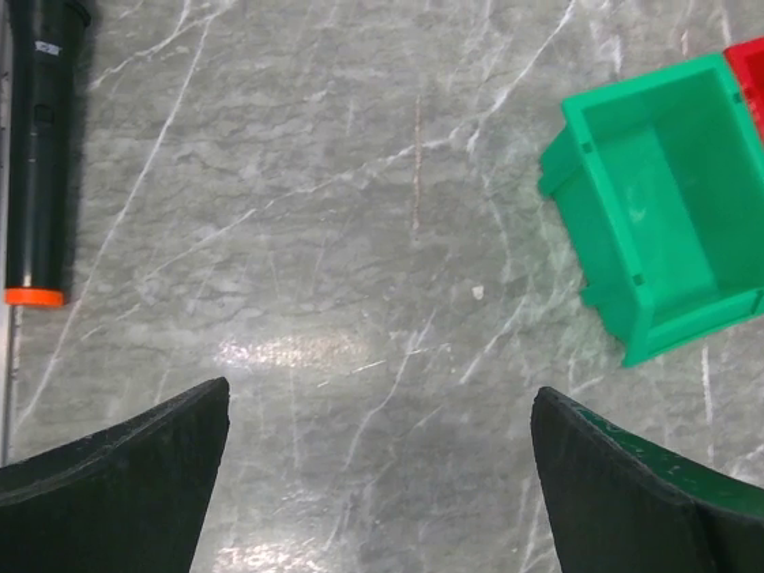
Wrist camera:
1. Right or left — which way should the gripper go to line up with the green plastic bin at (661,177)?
Right
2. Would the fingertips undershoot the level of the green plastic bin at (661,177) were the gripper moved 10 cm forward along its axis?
Yep
